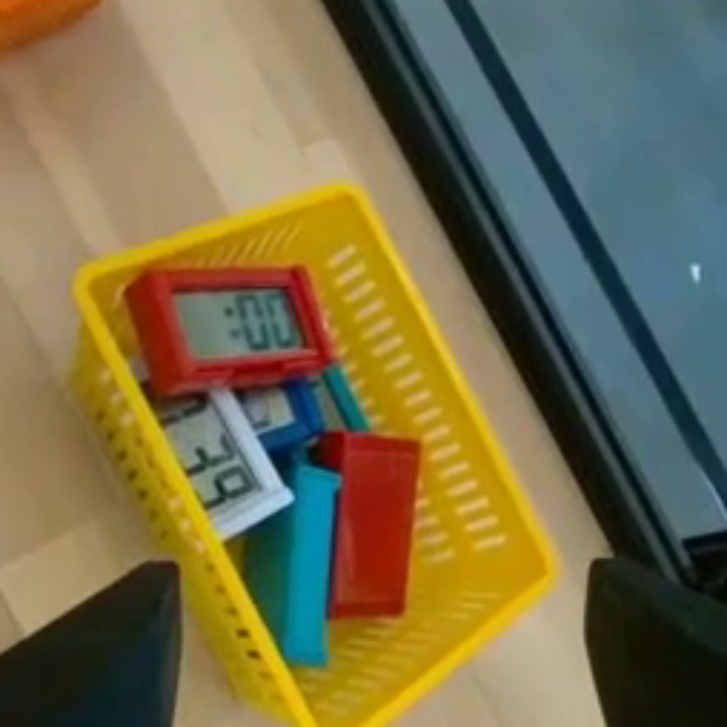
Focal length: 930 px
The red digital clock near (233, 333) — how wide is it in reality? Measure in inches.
About 1.4 in.
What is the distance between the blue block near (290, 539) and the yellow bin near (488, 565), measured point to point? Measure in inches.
The distance is about 3.1 in.
